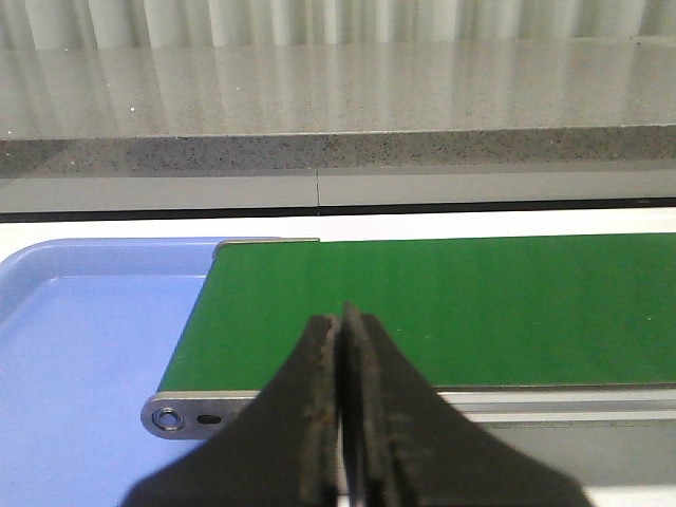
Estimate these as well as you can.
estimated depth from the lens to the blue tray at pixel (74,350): 15.0 inches
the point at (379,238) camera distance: 20.4 inches
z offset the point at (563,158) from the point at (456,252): 6.8 inches
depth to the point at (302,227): 21.5 inches
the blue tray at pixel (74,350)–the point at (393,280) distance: 9.4 inches
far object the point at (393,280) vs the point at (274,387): the point at (393,280)
